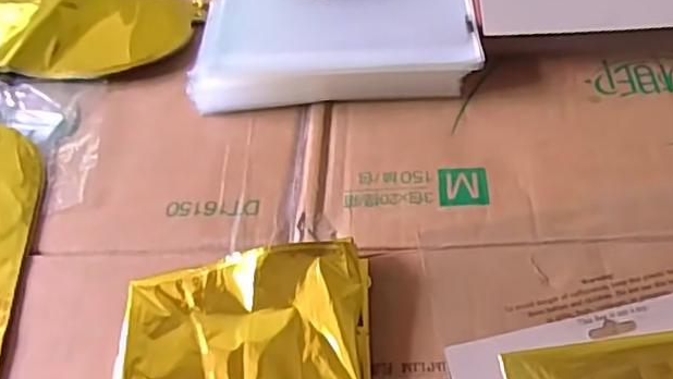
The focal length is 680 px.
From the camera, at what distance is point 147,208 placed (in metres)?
0.50

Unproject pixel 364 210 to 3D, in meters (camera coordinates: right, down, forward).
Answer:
(0.019, 0.014, 0.465)

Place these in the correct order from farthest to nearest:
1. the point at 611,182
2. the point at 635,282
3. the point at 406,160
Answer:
the point at 406,160 > the point at 611,182 > the point at 635,282

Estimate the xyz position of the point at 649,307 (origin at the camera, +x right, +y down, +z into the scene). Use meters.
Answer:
(0.181, 0.069, 0.379)

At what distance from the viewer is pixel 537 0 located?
1.825ft

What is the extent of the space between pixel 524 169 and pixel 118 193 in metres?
0.29

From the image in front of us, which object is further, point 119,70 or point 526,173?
point 119,70

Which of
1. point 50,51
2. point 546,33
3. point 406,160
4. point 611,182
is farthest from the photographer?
point 50,51

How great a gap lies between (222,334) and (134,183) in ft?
0.54

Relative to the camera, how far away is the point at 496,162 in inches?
18.77

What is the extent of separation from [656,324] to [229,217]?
0.28 m

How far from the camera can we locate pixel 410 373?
0.39 meters

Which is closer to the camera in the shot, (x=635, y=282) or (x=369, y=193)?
(x=635, y=282)

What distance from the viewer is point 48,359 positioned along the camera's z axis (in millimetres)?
429

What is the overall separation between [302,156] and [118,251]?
141mm

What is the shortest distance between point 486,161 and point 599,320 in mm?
144

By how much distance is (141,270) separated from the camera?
1.506 feet

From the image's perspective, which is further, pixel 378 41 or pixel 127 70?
pixel 127 70

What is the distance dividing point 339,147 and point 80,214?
18.8 cm

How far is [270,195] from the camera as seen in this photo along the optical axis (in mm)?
488

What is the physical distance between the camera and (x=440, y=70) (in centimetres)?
51.3

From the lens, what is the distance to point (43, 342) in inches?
17.27

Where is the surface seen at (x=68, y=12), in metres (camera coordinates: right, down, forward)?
(-0.242, -0.161, 0.641)
